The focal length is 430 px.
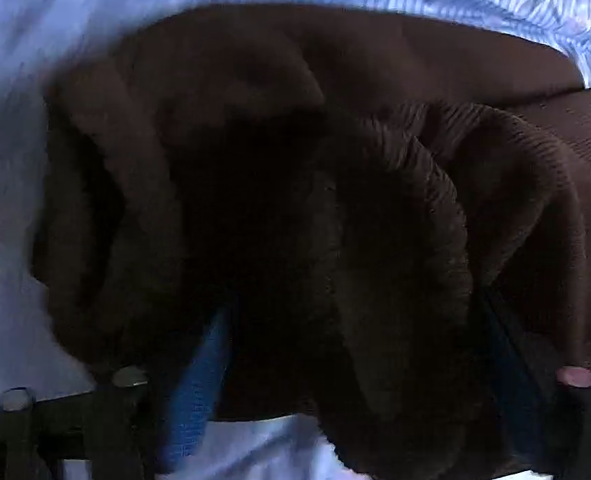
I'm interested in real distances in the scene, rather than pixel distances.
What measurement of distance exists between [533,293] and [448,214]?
39 mm

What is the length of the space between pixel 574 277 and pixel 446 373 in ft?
0.153

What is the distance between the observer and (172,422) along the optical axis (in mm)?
71

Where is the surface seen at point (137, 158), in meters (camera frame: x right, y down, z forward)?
(-0.047, -0.022, 0.117)

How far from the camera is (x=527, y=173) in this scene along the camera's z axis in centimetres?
10.2

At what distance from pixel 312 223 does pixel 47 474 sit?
87mm

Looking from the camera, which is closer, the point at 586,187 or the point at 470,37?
the point at 586,187

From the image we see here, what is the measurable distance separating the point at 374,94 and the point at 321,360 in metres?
0.088

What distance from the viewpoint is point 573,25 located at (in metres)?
0.229

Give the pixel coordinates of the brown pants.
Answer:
(358, 200)

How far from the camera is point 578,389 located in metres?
0.065

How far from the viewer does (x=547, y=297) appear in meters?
0.104

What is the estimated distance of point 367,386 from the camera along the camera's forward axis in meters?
0.105

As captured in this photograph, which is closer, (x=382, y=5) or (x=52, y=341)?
(x=52, y=341)

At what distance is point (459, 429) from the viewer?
9.5cm

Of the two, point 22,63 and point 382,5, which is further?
point 382,5

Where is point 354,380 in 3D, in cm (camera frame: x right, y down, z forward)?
(1.5, 3.7, 10.7)

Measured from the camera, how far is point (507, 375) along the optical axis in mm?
82
